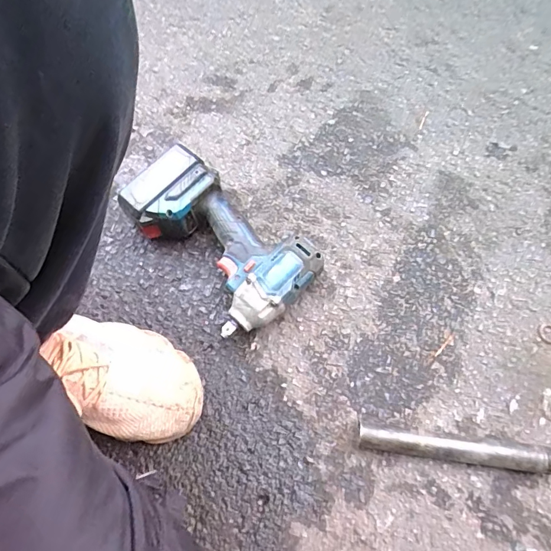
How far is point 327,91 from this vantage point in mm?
658

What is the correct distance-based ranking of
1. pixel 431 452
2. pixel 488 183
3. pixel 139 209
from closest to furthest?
pixel 431 452, pixel 139 209, pixel 488 183

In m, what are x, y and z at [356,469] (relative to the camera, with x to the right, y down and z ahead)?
(0.087, 0.208, 0.460)

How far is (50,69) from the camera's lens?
0.451 ft

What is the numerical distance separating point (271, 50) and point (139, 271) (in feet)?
1.402

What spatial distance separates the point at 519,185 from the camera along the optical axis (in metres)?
0.586

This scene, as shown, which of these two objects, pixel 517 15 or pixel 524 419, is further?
pixel 517 15

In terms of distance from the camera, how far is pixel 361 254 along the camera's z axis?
558 mm

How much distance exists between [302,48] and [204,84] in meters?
0.172

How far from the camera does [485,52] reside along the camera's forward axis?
68.6 cm

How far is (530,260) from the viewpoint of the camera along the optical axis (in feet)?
1.778

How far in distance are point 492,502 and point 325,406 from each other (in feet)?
0.631

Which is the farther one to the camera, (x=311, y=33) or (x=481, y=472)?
(x=311, y=33)

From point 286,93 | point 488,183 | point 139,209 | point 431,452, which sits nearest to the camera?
point 431,452

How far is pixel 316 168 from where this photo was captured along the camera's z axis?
609mm

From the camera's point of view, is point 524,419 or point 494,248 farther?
point 494,248

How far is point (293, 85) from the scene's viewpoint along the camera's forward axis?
0.670 m

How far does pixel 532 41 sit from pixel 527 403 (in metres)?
0.568

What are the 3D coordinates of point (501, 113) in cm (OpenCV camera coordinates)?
(33.3, -23.9, 63.4)

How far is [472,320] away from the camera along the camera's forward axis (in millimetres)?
517

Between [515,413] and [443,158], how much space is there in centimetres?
34.4

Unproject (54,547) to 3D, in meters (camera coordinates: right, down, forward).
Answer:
(-0.076, 0.093, 0.144)

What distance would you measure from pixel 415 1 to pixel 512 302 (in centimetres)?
53.4
